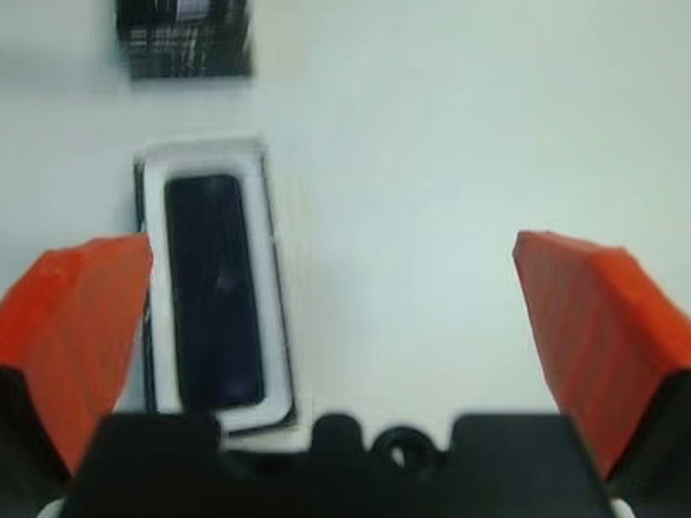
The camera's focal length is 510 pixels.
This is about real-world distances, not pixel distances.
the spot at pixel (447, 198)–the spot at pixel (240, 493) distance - 0.184 m.
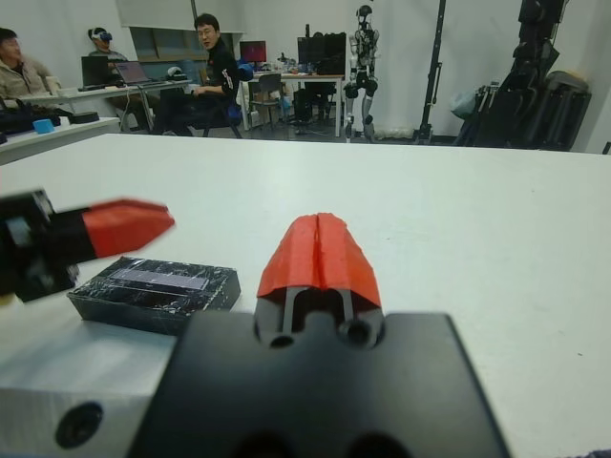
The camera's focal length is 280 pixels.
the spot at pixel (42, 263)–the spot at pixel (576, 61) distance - 3.869 m.
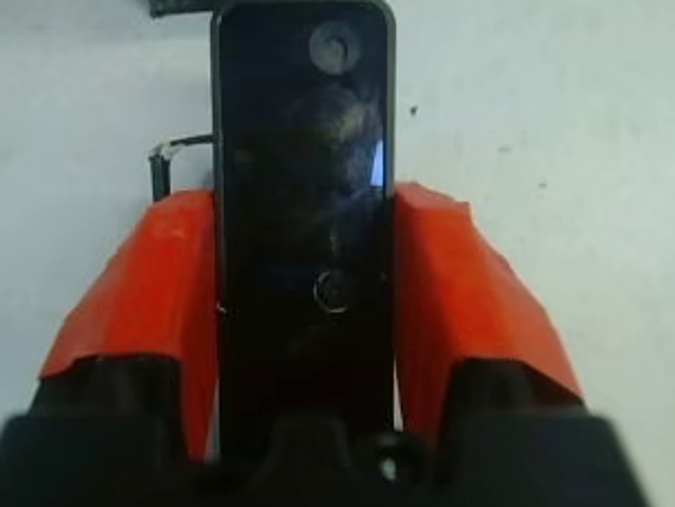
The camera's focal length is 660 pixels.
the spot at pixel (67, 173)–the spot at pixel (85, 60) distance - 0.032 m.
